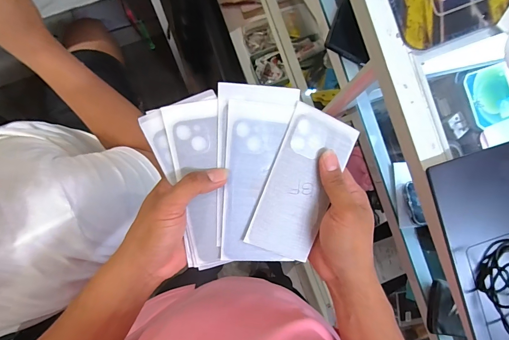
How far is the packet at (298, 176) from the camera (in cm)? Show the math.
Edges: (330, 116), (271, 252)
Actual span: about 15.6 cm
Span in the image = sqrt((330 - 271)^2 + (252 - 116)^2) = 148 px
Focal length: about 310 px
Distance from the camera = focal length * actual span / span in the image = 310 * 15.6 / 148 = 32.7 cm
